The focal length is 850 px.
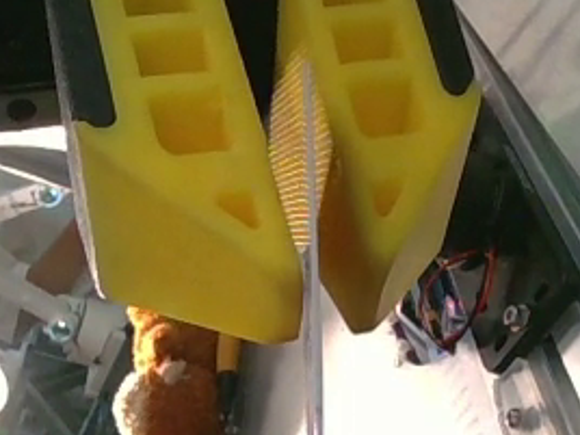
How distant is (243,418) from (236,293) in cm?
68.5

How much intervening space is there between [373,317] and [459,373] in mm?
359

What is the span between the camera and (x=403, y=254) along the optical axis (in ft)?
0.39

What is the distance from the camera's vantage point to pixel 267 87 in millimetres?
174

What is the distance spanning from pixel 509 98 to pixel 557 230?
0.13m

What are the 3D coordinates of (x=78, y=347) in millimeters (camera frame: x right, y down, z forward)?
(-333, 206, 1345)

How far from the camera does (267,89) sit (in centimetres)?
17.4

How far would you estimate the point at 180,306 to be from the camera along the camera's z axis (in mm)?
127

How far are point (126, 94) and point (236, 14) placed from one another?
55 millimetres

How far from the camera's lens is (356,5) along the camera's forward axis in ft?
0.45

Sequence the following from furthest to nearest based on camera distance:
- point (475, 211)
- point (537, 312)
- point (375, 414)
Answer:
point (375, 414) → point (475, 211) → point (537, 312)

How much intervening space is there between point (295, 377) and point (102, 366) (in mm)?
742

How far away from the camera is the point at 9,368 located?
1.12m

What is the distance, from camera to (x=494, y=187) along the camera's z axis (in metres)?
0.46

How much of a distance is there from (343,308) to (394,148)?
2.6 centimetres

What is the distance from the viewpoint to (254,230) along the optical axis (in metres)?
0.11

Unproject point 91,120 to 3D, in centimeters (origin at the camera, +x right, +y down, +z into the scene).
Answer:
(-2.7, -1.3, 11.7)

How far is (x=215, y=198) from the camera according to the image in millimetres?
115

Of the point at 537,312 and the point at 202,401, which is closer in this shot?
the point at 537,312

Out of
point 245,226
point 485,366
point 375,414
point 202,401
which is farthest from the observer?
point 202,401

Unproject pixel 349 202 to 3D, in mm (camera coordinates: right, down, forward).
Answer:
(9, -2, 122)

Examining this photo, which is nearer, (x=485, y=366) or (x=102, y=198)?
(x=102, y=198)

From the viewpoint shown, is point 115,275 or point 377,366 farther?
point 377,366
